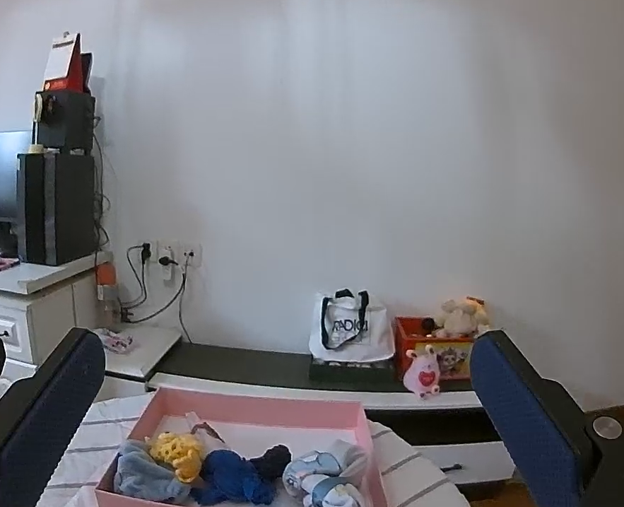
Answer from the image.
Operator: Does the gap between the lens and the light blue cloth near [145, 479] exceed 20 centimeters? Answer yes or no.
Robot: yes
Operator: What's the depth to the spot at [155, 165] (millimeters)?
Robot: around 1466 millimeters
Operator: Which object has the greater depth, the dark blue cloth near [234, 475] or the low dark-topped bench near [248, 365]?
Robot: the low dark-topped bench
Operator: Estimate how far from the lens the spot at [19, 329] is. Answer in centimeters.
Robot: around 103.6 centimeters
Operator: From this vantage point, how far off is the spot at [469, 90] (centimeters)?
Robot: around 140.6 centimeters
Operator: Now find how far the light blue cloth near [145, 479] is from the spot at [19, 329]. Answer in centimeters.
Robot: around 93.4 centimeters
